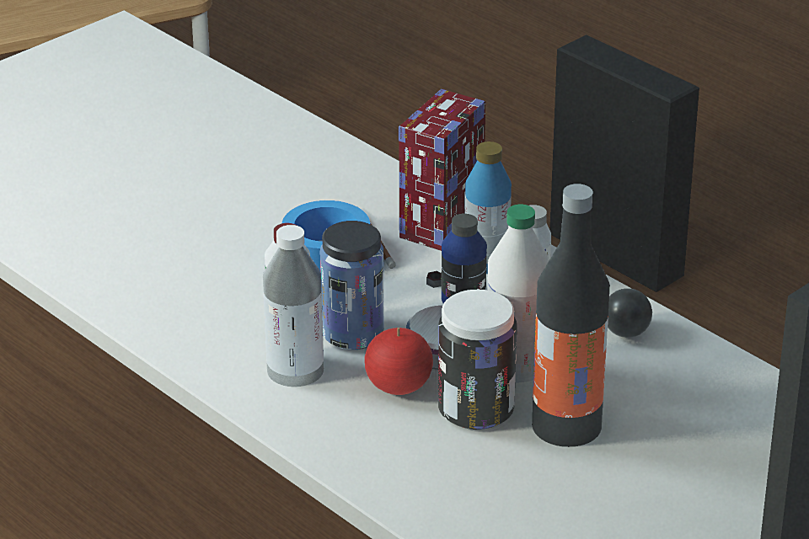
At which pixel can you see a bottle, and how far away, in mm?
[570,332], 2337 mm

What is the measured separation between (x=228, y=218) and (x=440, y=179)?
0.290m

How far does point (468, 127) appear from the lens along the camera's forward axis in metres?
2.698

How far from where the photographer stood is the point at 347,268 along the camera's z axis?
8.197ft

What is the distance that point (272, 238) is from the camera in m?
2.760

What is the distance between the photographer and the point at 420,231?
2.737 metres

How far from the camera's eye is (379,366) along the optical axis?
2.461 m

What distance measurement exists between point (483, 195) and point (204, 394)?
409 mm

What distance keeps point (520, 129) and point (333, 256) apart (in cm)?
203.6

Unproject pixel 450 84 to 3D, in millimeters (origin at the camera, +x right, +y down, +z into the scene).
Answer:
(95, -382, 4645)

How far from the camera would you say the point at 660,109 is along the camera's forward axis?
3821mm

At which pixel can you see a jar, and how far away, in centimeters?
(352,284), 251.0 centimeters

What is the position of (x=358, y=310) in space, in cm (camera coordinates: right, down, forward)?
(-5.2, 4.6, 253.1)

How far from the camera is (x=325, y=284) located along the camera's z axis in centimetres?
252.9

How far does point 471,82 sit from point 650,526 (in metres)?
2.432

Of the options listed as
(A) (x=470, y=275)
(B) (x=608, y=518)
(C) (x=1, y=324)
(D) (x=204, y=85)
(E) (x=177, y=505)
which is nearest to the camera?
(B) (x=608, y=518)

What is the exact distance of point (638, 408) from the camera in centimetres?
247.7

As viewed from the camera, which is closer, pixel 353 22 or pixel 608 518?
pixel 608 518

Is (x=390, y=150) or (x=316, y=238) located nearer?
(x=316, y=238)
